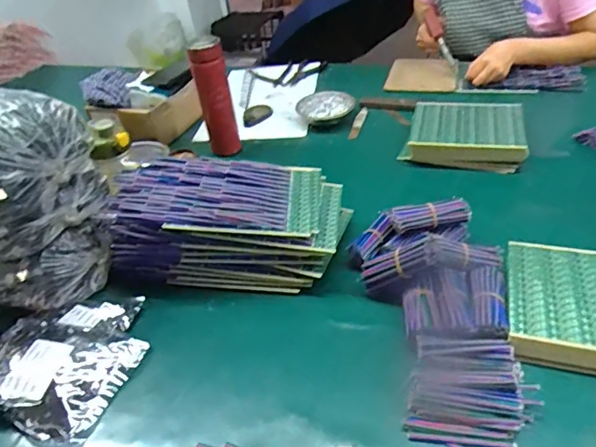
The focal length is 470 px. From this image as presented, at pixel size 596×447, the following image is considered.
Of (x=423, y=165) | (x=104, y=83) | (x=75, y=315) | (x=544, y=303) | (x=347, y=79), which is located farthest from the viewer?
(x=347, y=79)

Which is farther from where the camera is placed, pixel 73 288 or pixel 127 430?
pixel 73 288

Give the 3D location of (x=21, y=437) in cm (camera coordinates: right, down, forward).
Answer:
(-29.1, 22.5, 50.0)

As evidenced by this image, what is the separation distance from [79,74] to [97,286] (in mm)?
731

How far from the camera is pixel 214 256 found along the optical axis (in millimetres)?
647

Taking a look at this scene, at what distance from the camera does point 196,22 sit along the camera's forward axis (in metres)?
2.253

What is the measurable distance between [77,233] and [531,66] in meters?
0.994

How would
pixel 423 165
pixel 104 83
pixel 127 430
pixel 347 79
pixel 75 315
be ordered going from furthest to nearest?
1. pixel 347 79
2. pixel 104 83
3. pixel 423 165
4. pixel 75 315
5. pixel 127 430

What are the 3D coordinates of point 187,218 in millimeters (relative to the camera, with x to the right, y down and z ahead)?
(-147, -7, 629)

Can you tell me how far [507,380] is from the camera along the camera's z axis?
1.614ft

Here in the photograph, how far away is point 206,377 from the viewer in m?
0.545

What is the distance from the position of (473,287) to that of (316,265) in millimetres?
199

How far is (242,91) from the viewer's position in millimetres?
1004

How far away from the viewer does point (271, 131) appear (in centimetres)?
101.2

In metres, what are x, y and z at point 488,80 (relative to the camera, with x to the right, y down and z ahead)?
(0.418, -0.313, 1.039)

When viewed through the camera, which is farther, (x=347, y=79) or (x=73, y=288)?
(x=347, y=79)

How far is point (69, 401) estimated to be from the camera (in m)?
0.518

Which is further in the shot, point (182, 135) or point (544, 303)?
point (182, 135)

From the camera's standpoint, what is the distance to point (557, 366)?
20.08 inches

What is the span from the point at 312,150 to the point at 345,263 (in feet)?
1.159

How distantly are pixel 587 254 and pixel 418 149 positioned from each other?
1.093 feet

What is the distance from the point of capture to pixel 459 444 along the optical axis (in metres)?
0.461

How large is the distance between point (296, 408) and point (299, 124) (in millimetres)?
638
